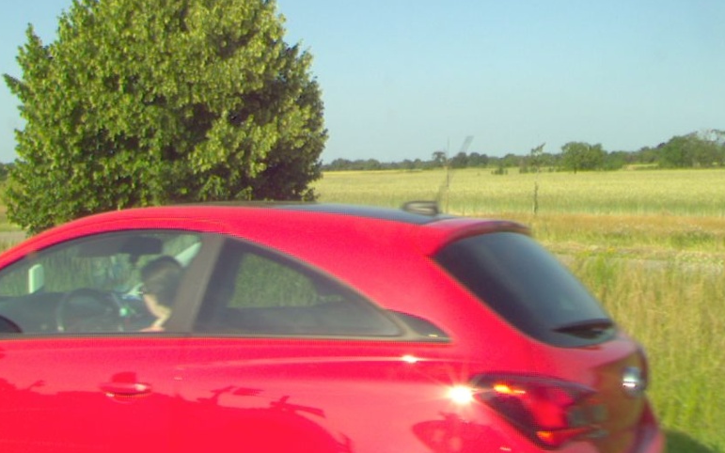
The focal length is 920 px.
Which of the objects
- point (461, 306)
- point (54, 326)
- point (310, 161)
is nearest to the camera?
point (461, 306)

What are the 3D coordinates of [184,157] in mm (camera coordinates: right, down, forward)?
(-3728, -1383, 18972)

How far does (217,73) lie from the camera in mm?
18286

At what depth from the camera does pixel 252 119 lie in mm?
19132

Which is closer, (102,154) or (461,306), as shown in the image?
(461,306)

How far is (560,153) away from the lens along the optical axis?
41.6 m

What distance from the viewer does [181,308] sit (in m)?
3.38

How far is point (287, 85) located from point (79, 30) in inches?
179

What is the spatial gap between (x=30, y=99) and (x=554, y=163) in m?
27.2

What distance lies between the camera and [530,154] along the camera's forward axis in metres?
41.8

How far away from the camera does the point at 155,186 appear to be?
18.4 m

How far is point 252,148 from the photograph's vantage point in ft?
61.7

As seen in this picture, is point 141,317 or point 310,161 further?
point 310,161

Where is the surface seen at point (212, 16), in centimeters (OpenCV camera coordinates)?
(-310, -416, 1873)

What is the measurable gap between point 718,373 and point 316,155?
13.3 meters

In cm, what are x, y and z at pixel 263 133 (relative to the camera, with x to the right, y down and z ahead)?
(-206, -184, 1892)

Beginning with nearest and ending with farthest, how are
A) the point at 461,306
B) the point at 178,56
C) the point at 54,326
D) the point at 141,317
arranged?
the point at 461,306 → the point at 54,326 → the point at 141,317 → the point at 178,56

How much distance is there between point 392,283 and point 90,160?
17045 millimetres

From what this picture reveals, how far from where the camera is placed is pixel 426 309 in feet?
9.32

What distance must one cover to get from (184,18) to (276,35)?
1975mm

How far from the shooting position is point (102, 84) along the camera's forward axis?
18.4 metres

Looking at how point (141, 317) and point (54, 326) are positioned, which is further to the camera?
point (141, 317)

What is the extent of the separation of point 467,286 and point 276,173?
58.3 feet
